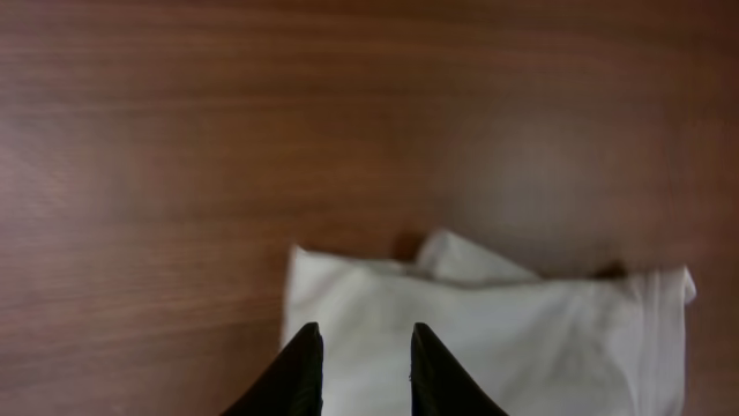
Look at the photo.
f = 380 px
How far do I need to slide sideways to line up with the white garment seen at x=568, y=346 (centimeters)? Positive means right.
13.1

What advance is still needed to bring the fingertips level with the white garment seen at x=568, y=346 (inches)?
4.3

